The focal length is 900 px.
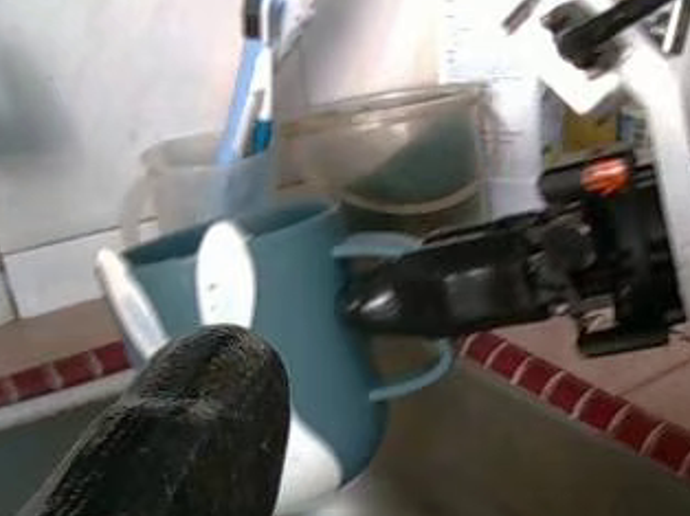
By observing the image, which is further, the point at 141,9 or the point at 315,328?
the point at 141,9

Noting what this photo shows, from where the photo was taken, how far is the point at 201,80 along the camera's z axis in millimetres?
528

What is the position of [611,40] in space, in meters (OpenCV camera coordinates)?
(0.070, -0.058, 0.230)

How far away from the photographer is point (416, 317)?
28.4 centimetres

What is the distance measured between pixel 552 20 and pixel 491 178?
32.1 centimetres

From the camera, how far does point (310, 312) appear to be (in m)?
0.296

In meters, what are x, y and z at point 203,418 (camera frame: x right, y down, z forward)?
(-0.012, 0.014, 0.079)

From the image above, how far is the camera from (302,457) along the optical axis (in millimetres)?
304

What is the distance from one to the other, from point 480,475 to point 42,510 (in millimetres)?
402

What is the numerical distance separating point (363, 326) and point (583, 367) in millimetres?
151

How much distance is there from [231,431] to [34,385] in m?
0.390

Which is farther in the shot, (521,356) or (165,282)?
(521,356)

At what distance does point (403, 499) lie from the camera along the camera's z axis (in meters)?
0.509

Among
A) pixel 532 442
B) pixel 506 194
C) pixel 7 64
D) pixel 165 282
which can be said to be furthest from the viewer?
pixel 506 194

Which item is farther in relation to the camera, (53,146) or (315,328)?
(53,146)

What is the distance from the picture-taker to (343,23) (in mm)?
567

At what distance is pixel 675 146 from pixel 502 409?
21.5 centimetres

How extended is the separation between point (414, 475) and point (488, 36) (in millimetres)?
261

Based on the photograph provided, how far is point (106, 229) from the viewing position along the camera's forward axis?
52.4 centimetres

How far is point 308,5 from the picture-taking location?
1.529 ft

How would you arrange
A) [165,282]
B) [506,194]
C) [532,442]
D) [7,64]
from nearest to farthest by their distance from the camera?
[165,282] < [532,442] < [7,64] < [506,194]

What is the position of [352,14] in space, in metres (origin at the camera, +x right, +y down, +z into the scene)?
(0.006, -0.152, 0.568)

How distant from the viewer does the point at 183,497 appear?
7.2 cm
